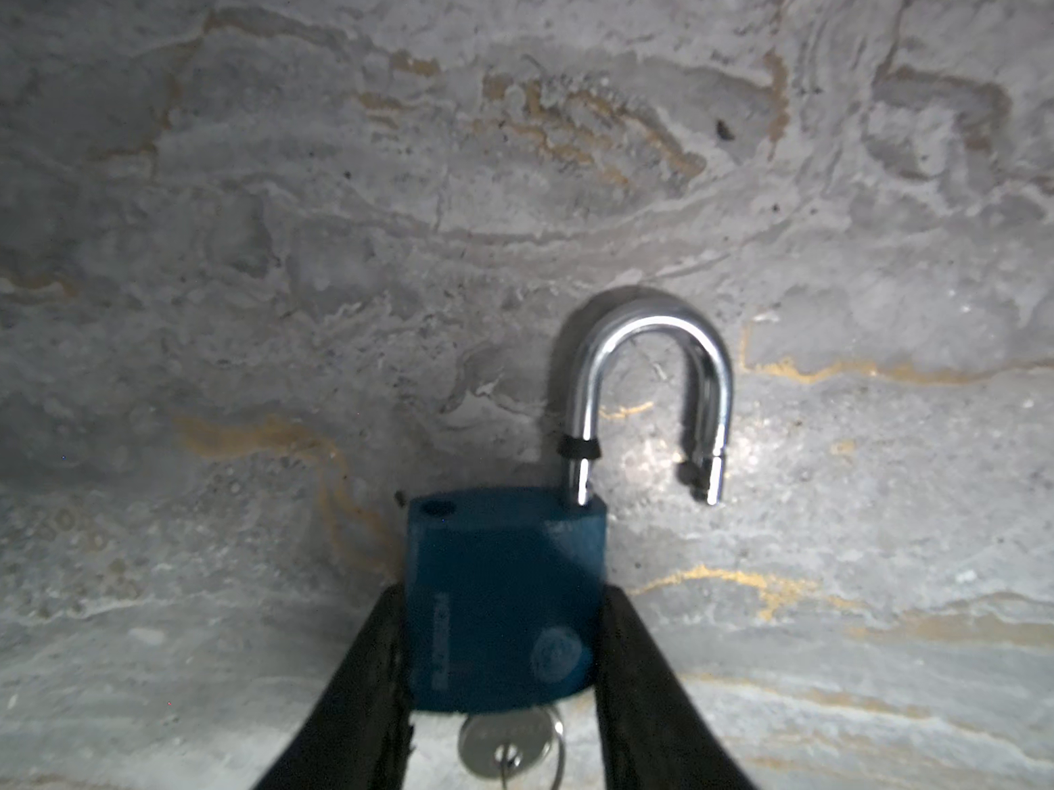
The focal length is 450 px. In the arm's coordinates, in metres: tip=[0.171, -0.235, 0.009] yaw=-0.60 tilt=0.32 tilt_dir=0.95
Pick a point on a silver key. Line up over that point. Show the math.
Silver key: pixel (505, 745)
Going straight down, the gripper lands at: (502, 620)
Offset right in the picture ≈ 0.001 m
Offset up in the picture ≈ -0.027 m
Picture right, in the arm's axes = (cos(yaw), sin(yaw)) = (cos(-0.60), sin(-0.60)) = (0.825, -0.565)
Picture up, in the arm's axes = (-sin(yaw), cos(yaw)) = (0.565, 0.825)
Move = offset right * picture right + offset up * picture up = 0.001 * (0.825, -0.565) + (-0.027) * (0.565, 0.825) = (-0.014, -0.023) m
Target = tip + move = (0.171, -0.235) + (-0.014, -0.023) = (0.157, -0.258) m
Distance to move = sqrt((-0.014)^2 + (-0.023)^2) = 0.027 m
Lined up to begin with (within 0.02 m)? 0.027 >= 0.02, so no
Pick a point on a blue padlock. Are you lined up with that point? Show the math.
Blue padlock: pixel (501, 596)
Going straight down, the gripper lands at: (502, 620)
Offset right in the picture ≈ 0.000 m
Offset up in the picture ≈ 0.013 m
Picture right, in the arm's axes = (cos(yaw), sin(yaw)) = (cos(-0.60), sin(-0.60)) = (0.825, -0.565)
Picture up, in the arm's axes = (-sin(yaw), cos(yaw)) = (0.565, 0.825)
Move = offset right * picture right + offset up * picture up = 0.000 * (0.825, -0.565) + 0.013 * (0.565, 0.825) = (0.007, 0.011) m
Target = tip + move = (0.171, -0.235) + (0.007, 0.011) = (0.178, -0.224) m
Distance to move = sqrt(0.007^2 + 0.011^2) = 0.013 m
Lined up (within 0.02 m)? 0.013 < 0.02, so yes
